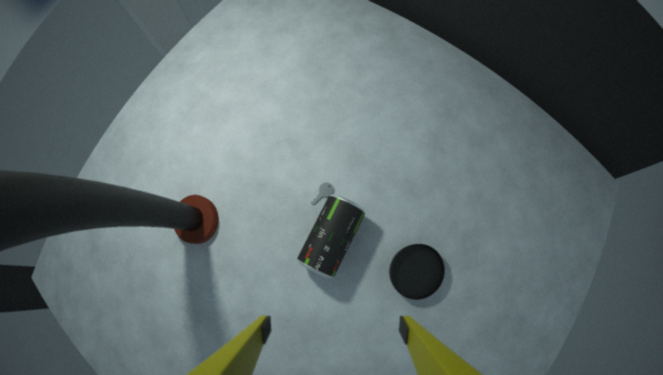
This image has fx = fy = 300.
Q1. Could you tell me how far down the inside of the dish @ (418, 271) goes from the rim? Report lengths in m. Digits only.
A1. 0.016

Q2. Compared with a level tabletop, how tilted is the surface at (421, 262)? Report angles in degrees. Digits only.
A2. 0

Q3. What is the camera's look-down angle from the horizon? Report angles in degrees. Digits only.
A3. 77

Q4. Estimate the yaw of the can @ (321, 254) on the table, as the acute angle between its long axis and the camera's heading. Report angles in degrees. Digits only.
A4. 30

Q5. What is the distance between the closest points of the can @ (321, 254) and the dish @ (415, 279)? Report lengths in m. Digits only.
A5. 0.077

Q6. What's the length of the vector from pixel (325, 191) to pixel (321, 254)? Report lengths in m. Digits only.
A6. 0.126

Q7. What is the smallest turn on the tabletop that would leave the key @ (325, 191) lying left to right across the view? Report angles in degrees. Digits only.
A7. 60

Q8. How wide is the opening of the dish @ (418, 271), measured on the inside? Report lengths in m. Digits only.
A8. 0.093

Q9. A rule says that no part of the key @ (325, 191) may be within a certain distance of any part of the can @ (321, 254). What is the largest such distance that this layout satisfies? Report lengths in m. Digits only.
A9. 0.014

